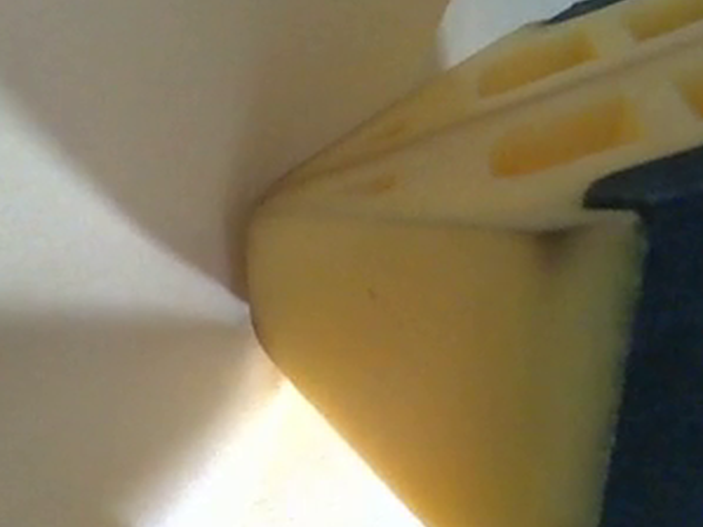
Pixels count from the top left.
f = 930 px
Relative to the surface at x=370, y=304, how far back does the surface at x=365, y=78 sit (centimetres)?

2 centimetres

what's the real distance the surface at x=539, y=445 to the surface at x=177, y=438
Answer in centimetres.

4 centimetres

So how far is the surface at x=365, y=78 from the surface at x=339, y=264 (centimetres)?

3 centimetres

